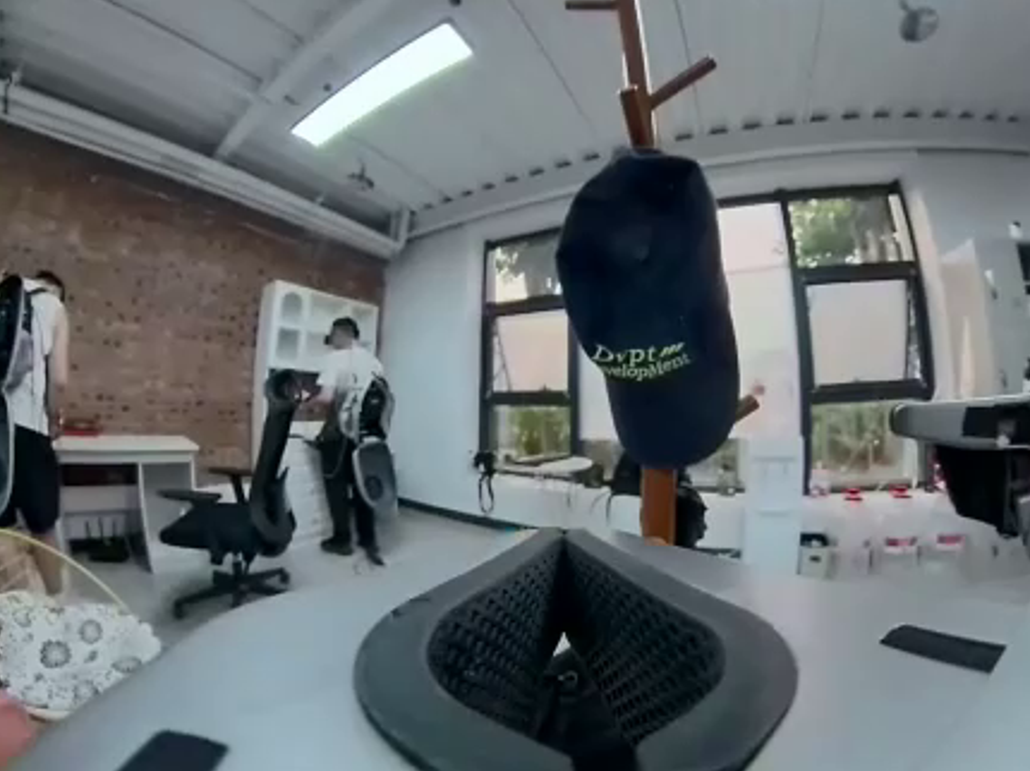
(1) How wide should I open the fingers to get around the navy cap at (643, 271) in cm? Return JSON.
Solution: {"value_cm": 12.8}
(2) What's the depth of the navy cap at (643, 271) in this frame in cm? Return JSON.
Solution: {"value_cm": 28.6}
